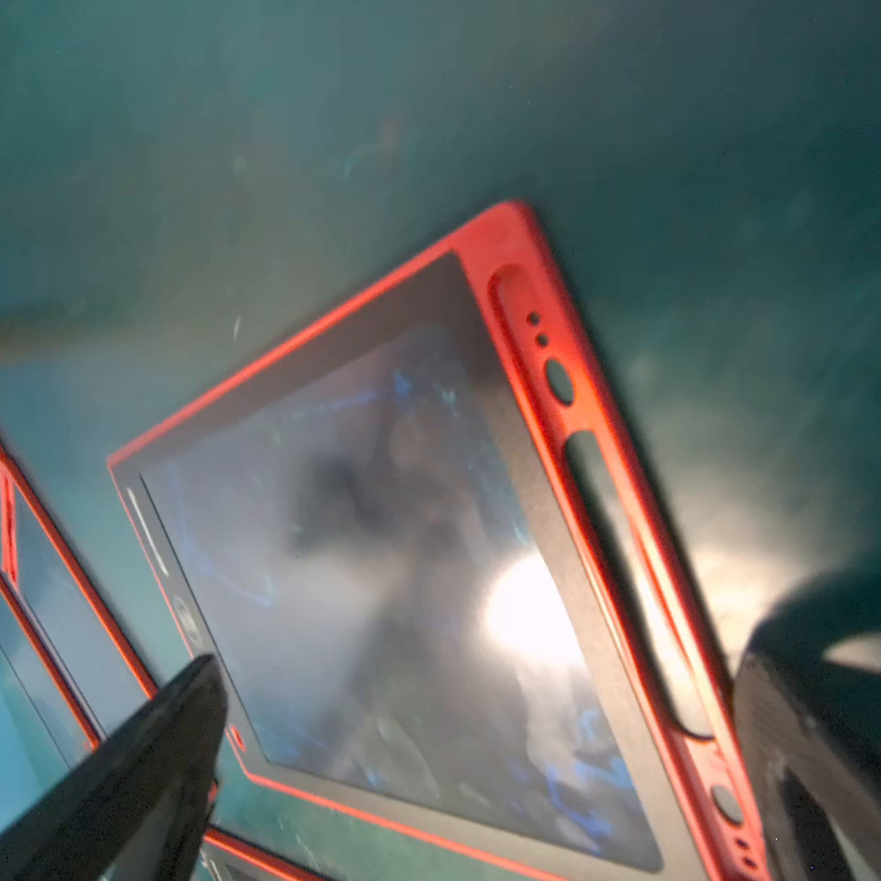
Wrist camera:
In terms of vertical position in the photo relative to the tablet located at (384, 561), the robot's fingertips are further down.
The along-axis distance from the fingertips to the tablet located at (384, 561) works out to 1.8 in.
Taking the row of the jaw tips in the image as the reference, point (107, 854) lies below it.
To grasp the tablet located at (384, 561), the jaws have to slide left.
